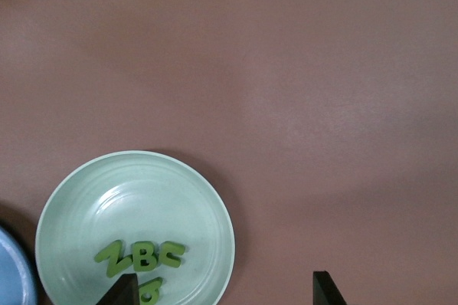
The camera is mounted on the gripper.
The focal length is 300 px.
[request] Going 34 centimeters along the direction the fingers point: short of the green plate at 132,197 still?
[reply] Nope.
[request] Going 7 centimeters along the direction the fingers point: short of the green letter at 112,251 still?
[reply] Yep.
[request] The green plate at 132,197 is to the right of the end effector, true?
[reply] Nope.
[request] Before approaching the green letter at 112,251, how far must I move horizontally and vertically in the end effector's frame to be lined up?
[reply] The in-plane displacement from the gripper axis to the green letter at 112,251 amounts to 129 millimeters left and 45 millimeters down.
